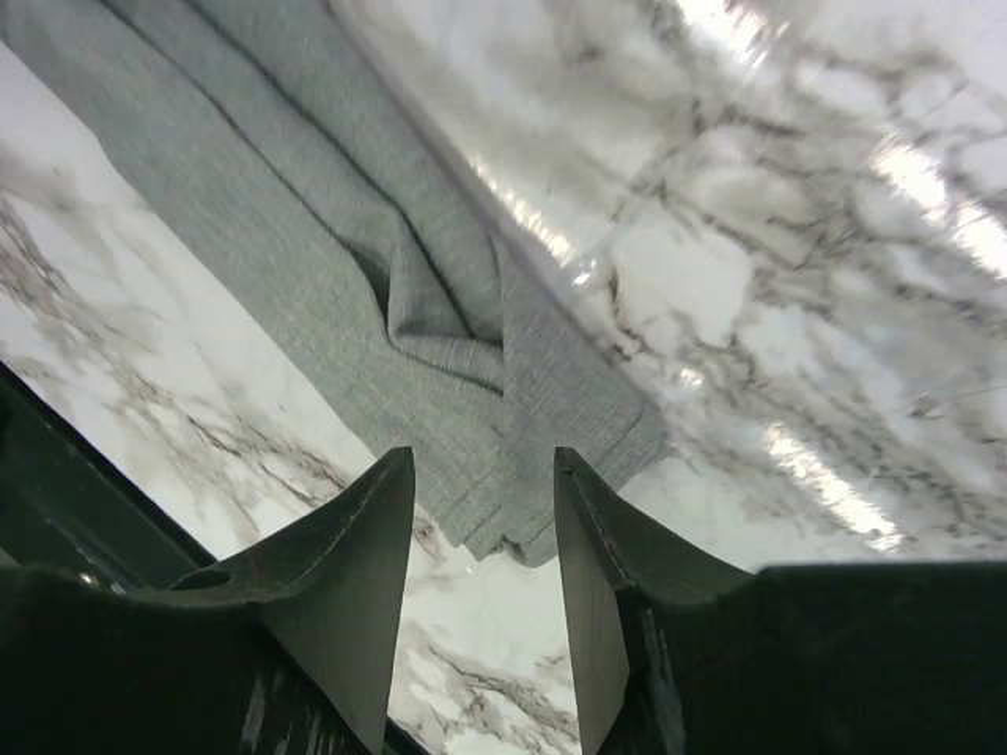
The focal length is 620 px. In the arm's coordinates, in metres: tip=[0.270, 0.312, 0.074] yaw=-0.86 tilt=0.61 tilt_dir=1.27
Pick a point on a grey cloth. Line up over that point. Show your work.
Grey cloth: at (239, 110)
Where the gripper would land: (534, 401)
Offset right in the image ≈ -0.098 m
Offset up in the image ≈ 0.083 m
Image right, in the arm's axes = (cos(yaw), sin(yaw)) = (cos(-0.86), sin(-0.86)) = (0.652, -0.758)
Image up, in the arm's axes = (-sin(yaw), cos(yaw)) = (0.758, 0.652)
Move = offset right × image right + offset up × image up = -0.098 × (0.652, -0.758) + 0.083 × (0.758, 0.652) = (-0.001, 0.128) m
New position = tip + move = (0.270, 0.312) + (-0.001, 0.128) = (0.269, 0.440) m
Length of the move = √((-0.001)² + 0.128²) = 0.128 m
Lined up before moving (within 0.02 m)? 0.128 ≥ 0.02, so no
